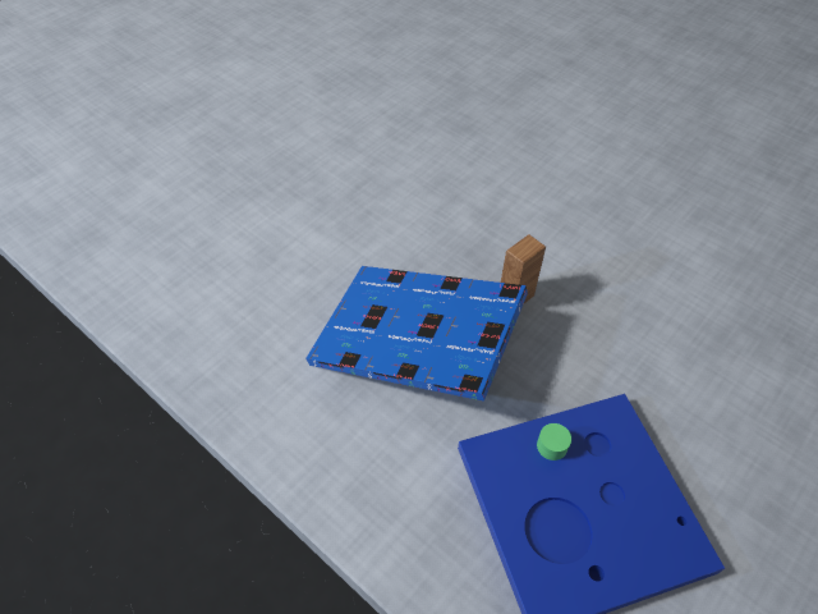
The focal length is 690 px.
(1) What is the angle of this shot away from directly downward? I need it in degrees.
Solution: 37
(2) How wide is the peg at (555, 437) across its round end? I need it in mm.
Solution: 24
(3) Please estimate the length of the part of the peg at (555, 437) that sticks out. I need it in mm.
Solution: 16
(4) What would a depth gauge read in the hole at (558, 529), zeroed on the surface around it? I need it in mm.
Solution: 5
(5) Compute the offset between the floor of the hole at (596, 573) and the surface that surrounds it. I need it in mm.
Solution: 12
